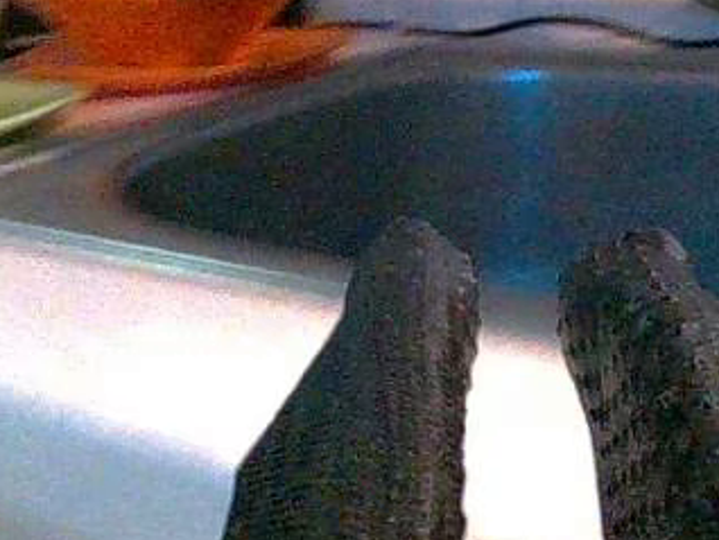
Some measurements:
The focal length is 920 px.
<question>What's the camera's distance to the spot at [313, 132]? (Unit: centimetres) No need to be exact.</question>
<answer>Approx. 53 centimetres.</answer>
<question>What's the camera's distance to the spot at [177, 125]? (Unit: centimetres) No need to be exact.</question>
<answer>Approx. 48 centimetres.</answer>
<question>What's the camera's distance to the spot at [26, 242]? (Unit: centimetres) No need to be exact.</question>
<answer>Approx. 30 centimetres.</answer>
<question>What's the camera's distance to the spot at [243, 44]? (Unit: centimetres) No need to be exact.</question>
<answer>Approx. 60 centimetres.</answer>
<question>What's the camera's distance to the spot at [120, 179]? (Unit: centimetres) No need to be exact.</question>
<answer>Approx. 40 centimetres.</answer>
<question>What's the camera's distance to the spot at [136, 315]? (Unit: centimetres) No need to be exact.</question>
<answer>Approx. 24 centimetres.</answer>
